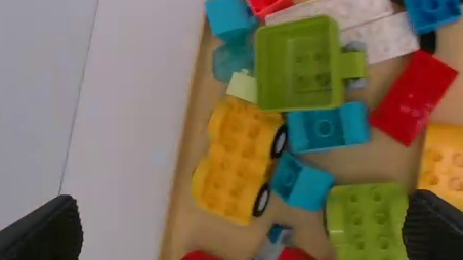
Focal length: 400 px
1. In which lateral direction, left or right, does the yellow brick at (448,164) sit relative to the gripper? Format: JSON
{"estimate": "right"}
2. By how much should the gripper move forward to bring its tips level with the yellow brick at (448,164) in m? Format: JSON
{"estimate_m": 0.144}
